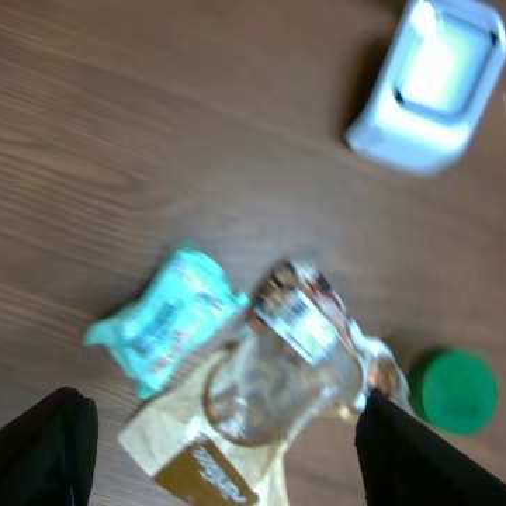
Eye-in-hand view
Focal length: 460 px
**In the left-right direction, how far is the white printed label at pixel column 298, row 323 from the fingers? Use a full sentence.**
The TCP must translate sideways to align with the white printed label at pixel column 298, row 323, by 6.2 cm to the right.

**If I wanted my jaws lined up with the green lid, how far would I slide sideways? Use a full sentence.**
The lateral move that lines the hand up with the green lid is 17.7 cm to the right.

**Camera view: the teal packet left or right of the gripper? Use a full sentence.**
With respect to the fingers, the teal packet is located on the left.

**Camera distance of the white printed label at pixel column 298, row 323? Use a full sentence.**
The white printed label at pixel column 298, row 323 appears at a camera distance of 38.1 cm.

